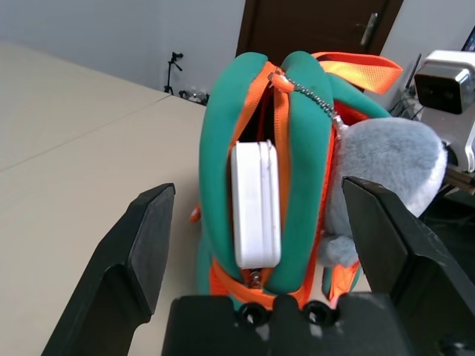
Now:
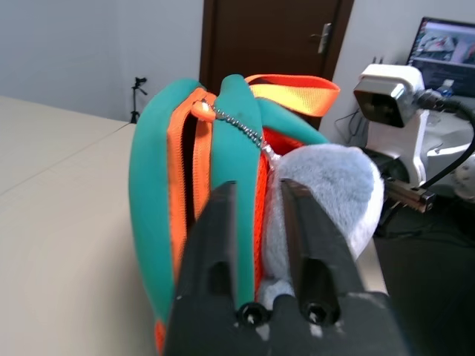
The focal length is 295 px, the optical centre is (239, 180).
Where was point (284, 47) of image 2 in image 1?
[325, 35]
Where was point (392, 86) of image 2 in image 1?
[457, 71]
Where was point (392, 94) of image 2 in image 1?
[457, 79]
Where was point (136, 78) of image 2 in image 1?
[173, 53]
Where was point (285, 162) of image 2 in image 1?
[352, 132]
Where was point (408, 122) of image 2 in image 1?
[467, 108]
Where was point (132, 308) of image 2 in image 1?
[175, 258]
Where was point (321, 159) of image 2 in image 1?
[388, 129]
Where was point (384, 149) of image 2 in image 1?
hidden
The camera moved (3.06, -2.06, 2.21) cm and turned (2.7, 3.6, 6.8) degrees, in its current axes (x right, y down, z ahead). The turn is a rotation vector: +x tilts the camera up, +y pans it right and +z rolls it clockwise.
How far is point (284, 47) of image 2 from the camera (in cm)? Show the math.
Same point in image 1: (325, 35)
Lens distortion: small
Corrected for the turn = (325, 35) rotated by (-2.7, -3.6, -6.8) degrees = (287, 46)
Disparity in x = 287 - 284 = 3 px, too small to triangulate
Depth by eye ~ 211.8 cm
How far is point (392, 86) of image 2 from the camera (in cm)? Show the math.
Same point in image 1: (457, 71)
Lens distortion: small
Corrected for the turn = (457, 71) rotated by (-2.7, -3.6, -6.8) degrees = (414, 68)
Disparity in x = 414 - 392 = 22 px
Pixels from centre = 414 - 239 = 175 px
Depth = (focal length * move right - pixels from centre * move ahead) / disparity = (295 * 3.06 - 175 * 2.21) / 22 = (902.7 - 386.75) / 22 = 515.95 / 22 = 23.5 cm
